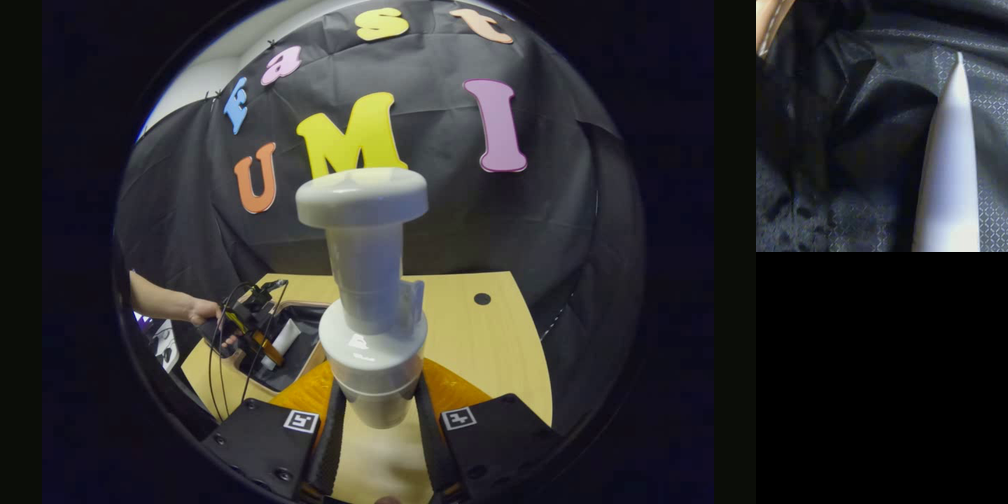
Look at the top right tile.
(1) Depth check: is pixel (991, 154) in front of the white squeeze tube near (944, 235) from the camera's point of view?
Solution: No.
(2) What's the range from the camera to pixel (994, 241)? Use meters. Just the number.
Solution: 0.133
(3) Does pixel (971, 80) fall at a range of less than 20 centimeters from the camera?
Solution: Yes.
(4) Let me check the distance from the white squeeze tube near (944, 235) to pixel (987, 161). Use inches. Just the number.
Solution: 2.6
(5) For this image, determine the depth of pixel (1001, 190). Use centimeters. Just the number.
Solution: 14.1
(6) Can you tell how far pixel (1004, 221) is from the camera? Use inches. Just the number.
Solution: 5.3
